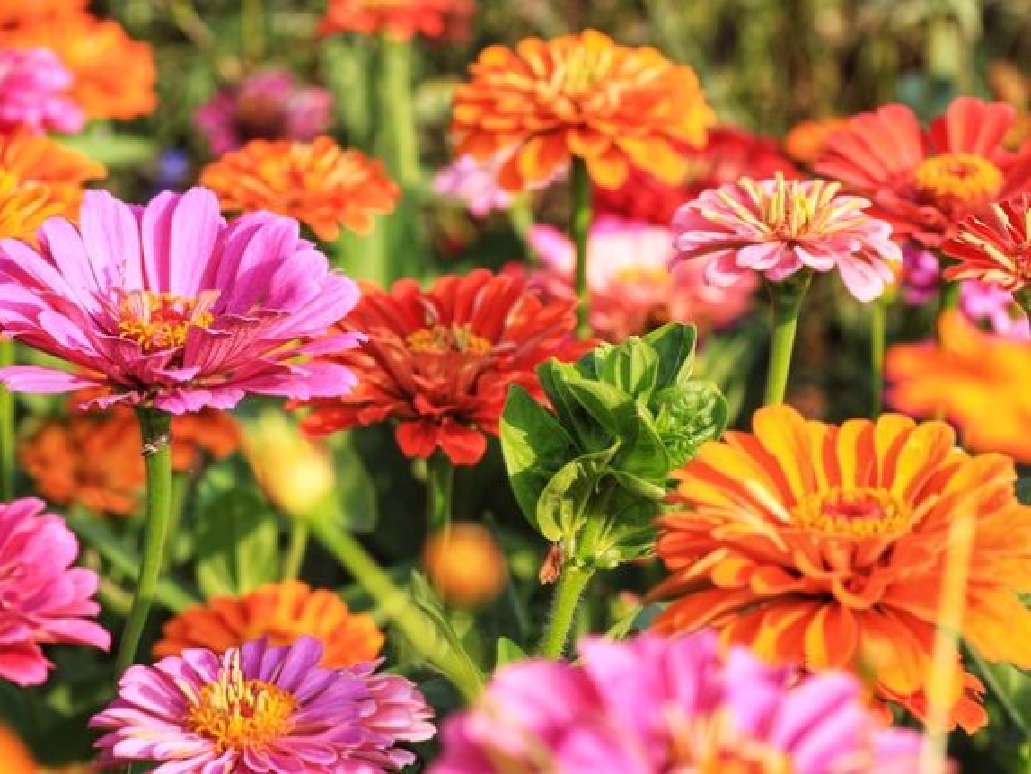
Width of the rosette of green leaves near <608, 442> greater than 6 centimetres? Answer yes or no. No.
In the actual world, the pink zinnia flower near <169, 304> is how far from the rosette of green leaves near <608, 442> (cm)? 9.9 centimetres.
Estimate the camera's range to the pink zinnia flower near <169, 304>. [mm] 607 millimetres.
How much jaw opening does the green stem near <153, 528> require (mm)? 6 millimetres.
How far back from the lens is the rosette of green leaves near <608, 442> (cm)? 59.2 centimetres.
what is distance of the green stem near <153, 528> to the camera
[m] 0.601 metres.
